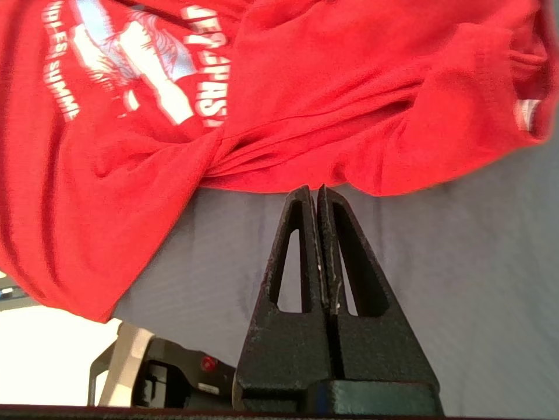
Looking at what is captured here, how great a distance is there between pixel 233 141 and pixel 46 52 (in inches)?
8.10

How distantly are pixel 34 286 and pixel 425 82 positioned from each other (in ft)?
1.287

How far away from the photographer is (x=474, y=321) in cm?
23.0

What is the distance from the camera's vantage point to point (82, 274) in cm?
33.2

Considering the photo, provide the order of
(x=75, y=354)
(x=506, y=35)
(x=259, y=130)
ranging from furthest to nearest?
1. (x=75, y=354)
2. (x=259, y=130)
3. (x=506, y=35)

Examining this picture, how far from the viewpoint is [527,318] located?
0.737ft

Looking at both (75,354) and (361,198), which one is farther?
(75,354)

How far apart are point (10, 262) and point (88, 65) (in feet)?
0.695

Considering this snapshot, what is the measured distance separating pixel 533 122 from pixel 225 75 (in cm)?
20.2

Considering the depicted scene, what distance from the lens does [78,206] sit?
324 mm

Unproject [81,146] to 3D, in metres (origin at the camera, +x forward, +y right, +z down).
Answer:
(0.318, -0.168, -0.054)

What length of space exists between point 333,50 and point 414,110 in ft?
0.215

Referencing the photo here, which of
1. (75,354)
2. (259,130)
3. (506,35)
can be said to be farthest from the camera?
(75,354)

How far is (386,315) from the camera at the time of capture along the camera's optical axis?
80 mm

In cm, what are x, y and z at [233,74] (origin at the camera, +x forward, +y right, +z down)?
(25.4, -3.1, -9.1)

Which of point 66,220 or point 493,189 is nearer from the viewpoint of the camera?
point 493,189

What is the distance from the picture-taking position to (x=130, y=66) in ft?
0.982

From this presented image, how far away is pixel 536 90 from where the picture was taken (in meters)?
0.214

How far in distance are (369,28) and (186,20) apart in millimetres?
145

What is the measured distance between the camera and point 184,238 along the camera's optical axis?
1.018 ft

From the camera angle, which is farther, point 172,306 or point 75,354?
point 75,354

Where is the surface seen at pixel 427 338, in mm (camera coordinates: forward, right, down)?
(237, 94, 81)

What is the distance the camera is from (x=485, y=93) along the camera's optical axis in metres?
0.185
